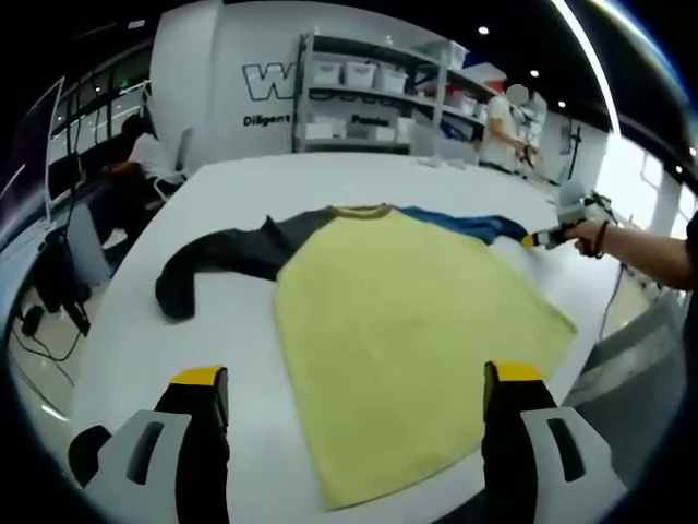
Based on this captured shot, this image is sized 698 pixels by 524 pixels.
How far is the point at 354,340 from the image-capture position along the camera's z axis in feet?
0.69

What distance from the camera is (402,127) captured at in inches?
85.79

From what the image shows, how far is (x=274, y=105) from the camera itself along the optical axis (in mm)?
2023

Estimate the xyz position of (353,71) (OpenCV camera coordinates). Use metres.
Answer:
(0.002, -1.756, 1.613)

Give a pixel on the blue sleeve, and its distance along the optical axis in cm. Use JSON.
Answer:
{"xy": [462, 226], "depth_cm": 43.4}

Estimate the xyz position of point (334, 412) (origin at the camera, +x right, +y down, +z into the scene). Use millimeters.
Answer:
(-15, 115, 150)

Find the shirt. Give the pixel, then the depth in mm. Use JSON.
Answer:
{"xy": [405, 307], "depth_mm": 250}

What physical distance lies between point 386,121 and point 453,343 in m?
3.09

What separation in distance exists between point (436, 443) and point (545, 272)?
400mm

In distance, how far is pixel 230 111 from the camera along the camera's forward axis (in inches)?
72.73

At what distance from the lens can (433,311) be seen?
24.6cm

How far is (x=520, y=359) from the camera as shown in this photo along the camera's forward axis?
7.42 inches

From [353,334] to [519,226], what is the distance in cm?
47.3

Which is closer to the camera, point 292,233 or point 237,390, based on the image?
point 237,390

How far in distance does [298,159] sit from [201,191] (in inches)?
17.63

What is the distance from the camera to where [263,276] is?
0.28 m

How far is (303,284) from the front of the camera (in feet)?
0.87

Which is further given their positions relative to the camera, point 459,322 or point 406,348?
point 459,322

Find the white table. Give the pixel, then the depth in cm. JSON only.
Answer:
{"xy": [229, 329], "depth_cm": 20.5}

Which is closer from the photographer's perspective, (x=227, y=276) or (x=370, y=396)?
(x=370, y=396)
